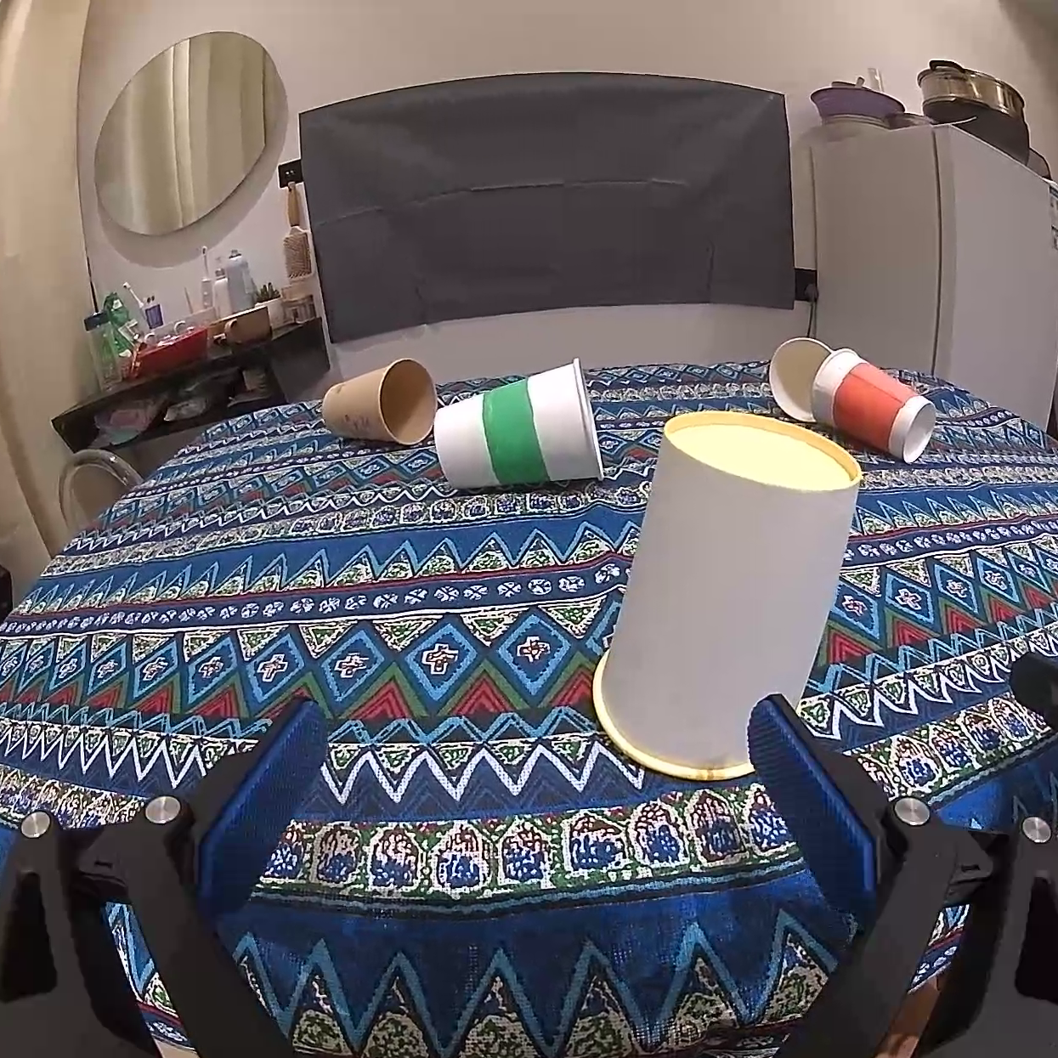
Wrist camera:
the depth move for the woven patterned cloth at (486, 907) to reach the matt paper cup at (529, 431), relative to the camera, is farther
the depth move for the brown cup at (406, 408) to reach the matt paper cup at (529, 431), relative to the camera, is closer
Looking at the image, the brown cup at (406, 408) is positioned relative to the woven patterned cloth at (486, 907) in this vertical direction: up.
